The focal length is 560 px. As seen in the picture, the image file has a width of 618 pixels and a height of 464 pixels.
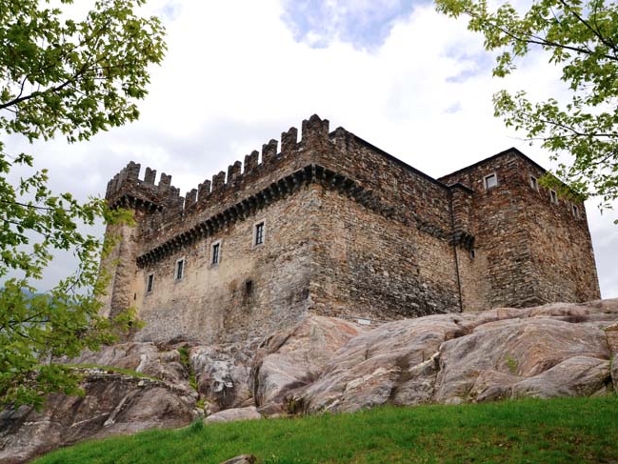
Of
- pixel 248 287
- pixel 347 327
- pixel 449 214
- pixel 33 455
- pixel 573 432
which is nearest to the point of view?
pixel 573 432

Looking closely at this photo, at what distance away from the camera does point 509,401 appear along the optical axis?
9986 millimetres

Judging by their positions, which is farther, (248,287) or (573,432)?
(248,287)

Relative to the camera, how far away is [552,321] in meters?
13.3

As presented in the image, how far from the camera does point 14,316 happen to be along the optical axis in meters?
7.56

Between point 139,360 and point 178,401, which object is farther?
point 139,360

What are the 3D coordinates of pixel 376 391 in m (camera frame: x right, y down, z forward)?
(1.53, 3.60, 12.59)

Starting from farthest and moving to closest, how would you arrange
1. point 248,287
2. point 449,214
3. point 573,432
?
point 449,214
point 248,287
point 573,432

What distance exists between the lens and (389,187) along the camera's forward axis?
25.3 metres

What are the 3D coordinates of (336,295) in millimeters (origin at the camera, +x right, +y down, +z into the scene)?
(1046, 2415, 21034)

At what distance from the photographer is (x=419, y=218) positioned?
26.2 metres

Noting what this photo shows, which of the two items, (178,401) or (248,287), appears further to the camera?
(248,287)

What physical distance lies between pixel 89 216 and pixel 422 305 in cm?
1778

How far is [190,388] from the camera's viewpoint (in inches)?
735

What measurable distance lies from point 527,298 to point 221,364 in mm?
13888

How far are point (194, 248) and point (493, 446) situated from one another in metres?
22.2

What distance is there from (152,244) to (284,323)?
43.3 feet

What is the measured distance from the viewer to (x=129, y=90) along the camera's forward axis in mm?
9071

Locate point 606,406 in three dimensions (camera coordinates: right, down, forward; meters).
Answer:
(4.66, 2.73, 8.72)

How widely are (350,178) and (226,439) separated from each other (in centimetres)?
1420

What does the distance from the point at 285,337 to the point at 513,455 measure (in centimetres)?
1147

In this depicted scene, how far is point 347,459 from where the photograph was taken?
27.8 ft

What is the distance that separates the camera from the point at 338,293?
21144 mm
